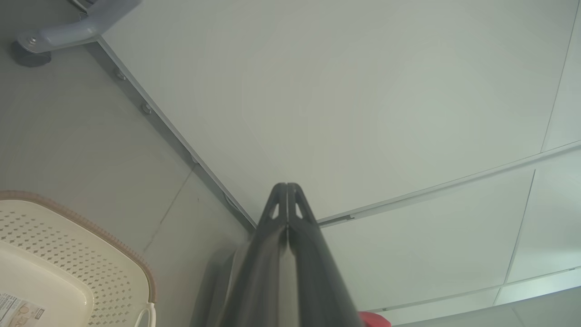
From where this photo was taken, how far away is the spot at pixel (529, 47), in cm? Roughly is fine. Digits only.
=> 52
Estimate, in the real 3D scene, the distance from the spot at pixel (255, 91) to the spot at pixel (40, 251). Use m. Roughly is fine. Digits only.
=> 0.54
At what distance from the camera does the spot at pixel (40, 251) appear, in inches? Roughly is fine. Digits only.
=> 13
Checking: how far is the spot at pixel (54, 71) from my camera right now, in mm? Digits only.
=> 472
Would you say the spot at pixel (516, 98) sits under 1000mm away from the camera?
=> yes
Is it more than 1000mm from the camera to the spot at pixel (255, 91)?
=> no
